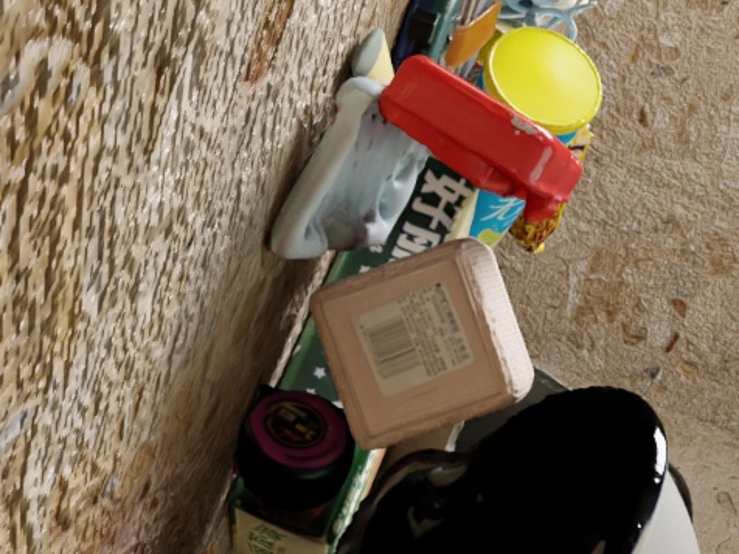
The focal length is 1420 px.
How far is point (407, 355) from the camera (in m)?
0.638
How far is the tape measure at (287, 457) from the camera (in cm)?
68.9
